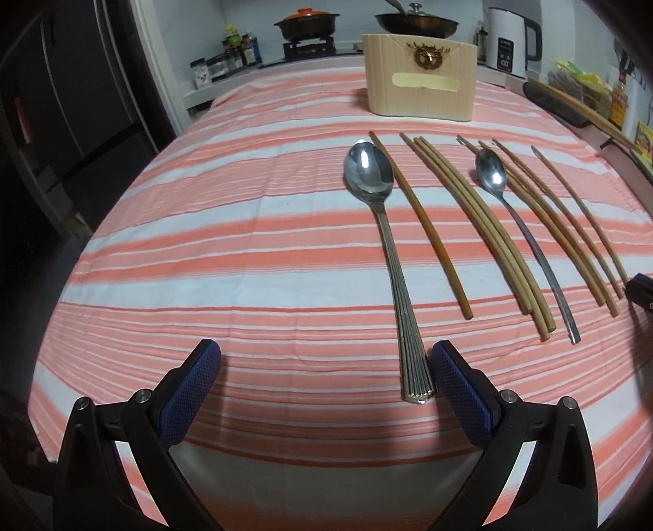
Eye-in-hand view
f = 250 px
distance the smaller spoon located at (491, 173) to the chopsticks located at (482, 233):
6.7 cm
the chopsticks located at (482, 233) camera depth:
14.5 cm
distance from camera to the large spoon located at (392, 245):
14.9 cm
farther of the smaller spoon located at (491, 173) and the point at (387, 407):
the smaller spoon located at (491, 173)
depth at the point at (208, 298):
14.4 cm
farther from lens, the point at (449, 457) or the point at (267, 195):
the point at (267, 195)
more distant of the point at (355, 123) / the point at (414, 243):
the point at (355, 123)
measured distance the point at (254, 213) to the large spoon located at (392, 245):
10.8 cm
